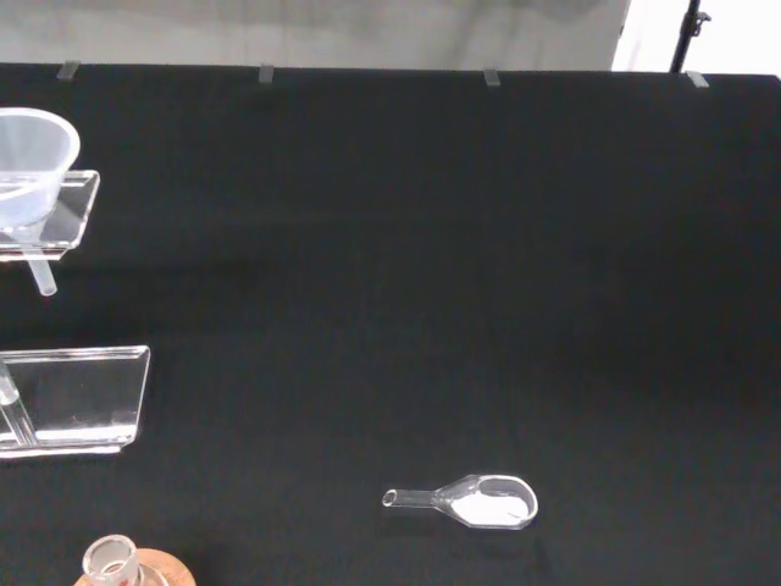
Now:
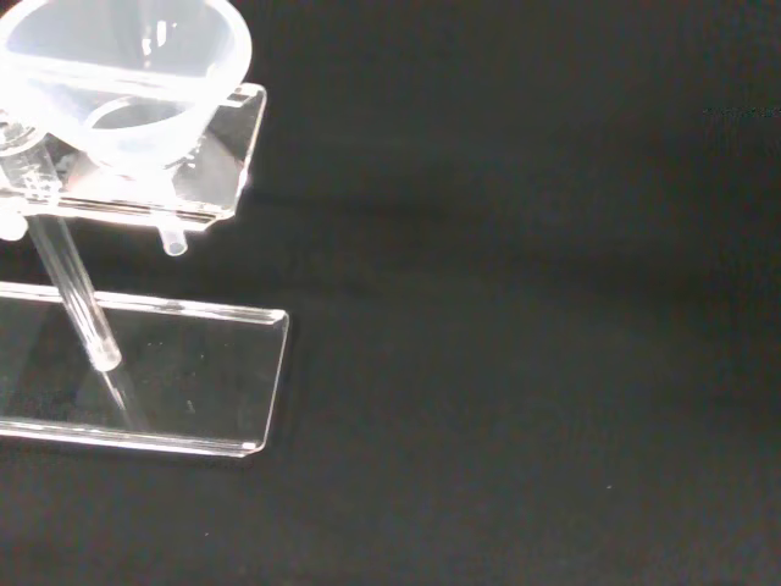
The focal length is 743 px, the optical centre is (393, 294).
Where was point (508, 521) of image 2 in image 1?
[320, 464]
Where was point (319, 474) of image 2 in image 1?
[177, 453]
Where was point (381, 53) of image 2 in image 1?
[219, 160]
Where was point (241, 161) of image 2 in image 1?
[81, 218]
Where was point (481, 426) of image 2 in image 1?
[300, 406]
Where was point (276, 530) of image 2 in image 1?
[145, 494]
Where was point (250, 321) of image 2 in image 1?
[120, 358]
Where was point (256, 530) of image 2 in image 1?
[130, 496]
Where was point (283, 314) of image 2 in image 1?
[146, 348]
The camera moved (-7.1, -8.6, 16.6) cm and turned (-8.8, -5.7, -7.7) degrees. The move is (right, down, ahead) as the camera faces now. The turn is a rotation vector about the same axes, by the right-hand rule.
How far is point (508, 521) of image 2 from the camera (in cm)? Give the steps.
Match in image 1: (320, 464)
Lens distortion: small
Corrected for the turn = (320, 464) rotated by (8.8, 5.7, 7.7) degrees = (381, 341)
Shift in y = 341 - 521 = -180 px
Pixels from centre = 341 - 294 = 47 px
Depth = (focal length · move down - pixels from centre · move ahead) / shift = (743 · (-8.6) - 47 · 16.6) / (-180) = (-6389.8 - 780.2) / (-180) = -7170 / (-180) = 39.8 cm
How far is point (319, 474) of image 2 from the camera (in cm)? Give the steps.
Match in image 1: (177, 453)
Lens distortion: small
Corrected for the turn = (177, 453) rotated by (8.8, 5.7, 7.7) degrees = (247, 310)
Shift in y = 310 - 474 = -164 px
Pixels from centre = 310 - 294 = 16 px
Depth = (focal length · move down - pixels from centre · move ahead) / shift = (743 · (-8.6) - 16 · 16.6) / (-164) = (-6389.8 - 265.6) / (-164) = -6655.4 / (-164) = 40.6 cm
